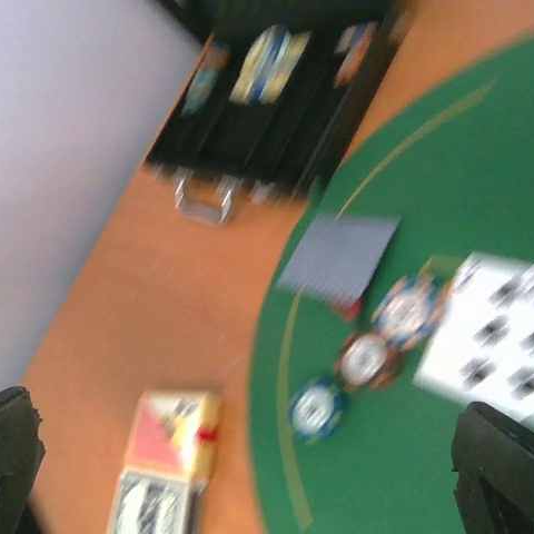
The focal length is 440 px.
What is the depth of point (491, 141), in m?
0.310
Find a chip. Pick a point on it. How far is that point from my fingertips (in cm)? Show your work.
Where the fingertips would meet: at (250, 420), depth ≈ 9.5 cm
Chip: at (317, 403), depth ≈ 30.2 cm
Ahead = object depth - fingertip depth = 30.2 - 9.5 = 20.7 cm
Right of the fingertips ≈ 4.9 cm
Down from the fingertips ≈ 6.1 cm
Total distance = √(ahead² + right² + down²) = √(20.7² + 4.9² + 6.1²) = 22.1 cm
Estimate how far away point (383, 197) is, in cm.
35.2
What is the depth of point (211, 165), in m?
0.482
